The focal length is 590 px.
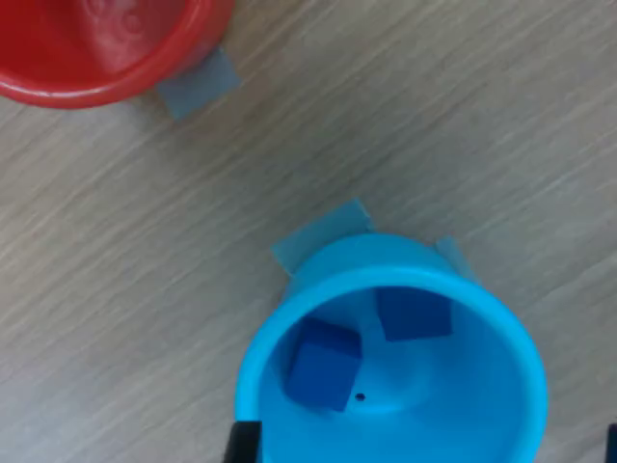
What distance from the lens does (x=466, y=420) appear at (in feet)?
0.75

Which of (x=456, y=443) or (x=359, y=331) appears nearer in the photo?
(x=456, y=443)

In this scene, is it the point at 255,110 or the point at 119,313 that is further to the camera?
the point at 119,313

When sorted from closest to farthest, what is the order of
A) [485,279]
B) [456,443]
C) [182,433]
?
[456,443] → [485,279] → [182,433]

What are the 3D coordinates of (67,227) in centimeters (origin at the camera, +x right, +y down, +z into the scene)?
(-10.4, -0.3, 25.7)

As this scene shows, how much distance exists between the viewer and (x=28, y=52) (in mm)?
192

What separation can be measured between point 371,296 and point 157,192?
101mm

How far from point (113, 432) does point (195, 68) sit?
0.17 metres

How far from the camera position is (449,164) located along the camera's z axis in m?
0.24

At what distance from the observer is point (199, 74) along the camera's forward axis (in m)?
0.24

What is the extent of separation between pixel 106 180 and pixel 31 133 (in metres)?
0.04

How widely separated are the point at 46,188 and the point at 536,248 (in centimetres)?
20.9

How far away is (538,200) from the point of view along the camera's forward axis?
246mm

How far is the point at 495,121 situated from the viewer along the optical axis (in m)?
0.24

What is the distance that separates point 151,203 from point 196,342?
67mm

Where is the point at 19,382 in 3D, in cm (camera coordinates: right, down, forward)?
(-13.4, 7.0, 27.8)

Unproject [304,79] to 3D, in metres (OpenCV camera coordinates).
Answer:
(-0.001, -0.062, 0.237)

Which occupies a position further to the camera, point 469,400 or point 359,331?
point 359,331

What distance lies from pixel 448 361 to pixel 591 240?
7.8cm

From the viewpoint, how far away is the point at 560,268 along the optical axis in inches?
9.96

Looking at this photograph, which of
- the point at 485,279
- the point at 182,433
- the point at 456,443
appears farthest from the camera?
the point at 182,433

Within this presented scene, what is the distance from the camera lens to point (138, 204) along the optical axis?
0.830 feet

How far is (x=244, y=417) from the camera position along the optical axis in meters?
0.19
